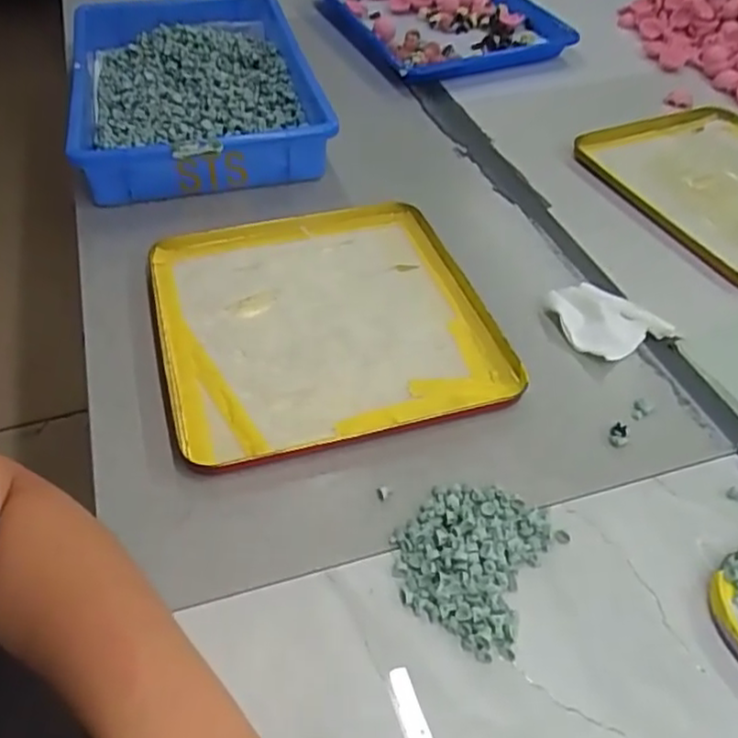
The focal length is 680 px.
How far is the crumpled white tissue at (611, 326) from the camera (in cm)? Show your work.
Endpoints: (549, 291), (659, 339)
Physical size ≈ 9.2 cm
Size in the image = sqrt((659 - 549)^2 + (339 - 291)^2) = 120 px
Depth = focal length * physical size / size in the image = 680 * 9.2 / 120 = 52.1 cm
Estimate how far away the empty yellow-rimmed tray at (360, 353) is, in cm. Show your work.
Endpoints: (168, 414), (518, 355)
Physical size ≈ 27.3 cm
Size in the image = sqrt((518 - 168)^2 + (414 - 355)^2) = 355 px
Depth = focal length * physical size / size in the image = 680 * 27.3 / 355 = 52.3 cm
